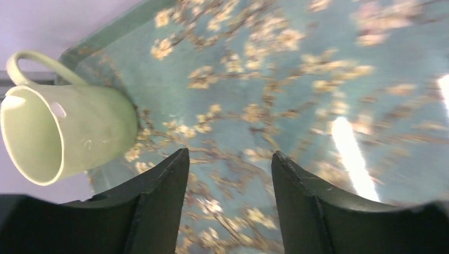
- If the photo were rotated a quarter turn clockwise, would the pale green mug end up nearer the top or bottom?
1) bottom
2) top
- 2
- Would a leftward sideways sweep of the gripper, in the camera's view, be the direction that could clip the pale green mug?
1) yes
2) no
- 1
